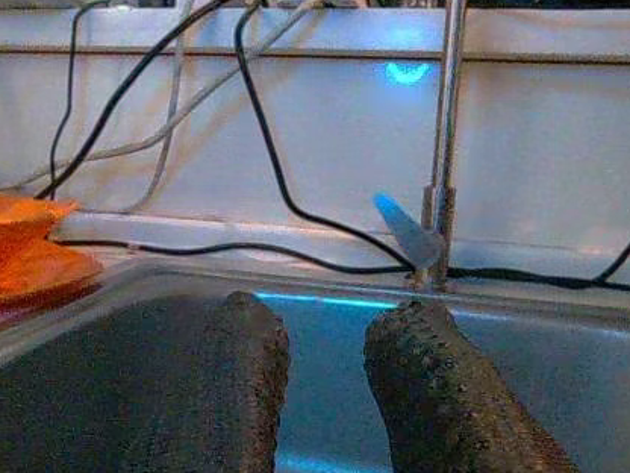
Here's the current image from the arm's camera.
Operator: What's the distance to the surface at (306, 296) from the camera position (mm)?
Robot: around 504 mm
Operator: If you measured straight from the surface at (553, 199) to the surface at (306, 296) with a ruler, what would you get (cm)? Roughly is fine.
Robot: around 24 cm
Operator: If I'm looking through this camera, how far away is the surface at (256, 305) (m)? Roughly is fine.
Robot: around 0.10 m
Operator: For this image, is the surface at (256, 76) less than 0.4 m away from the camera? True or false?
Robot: false
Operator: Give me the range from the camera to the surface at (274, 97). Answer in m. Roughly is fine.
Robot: around 0.57 m
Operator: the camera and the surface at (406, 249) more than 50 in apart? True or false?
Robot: false
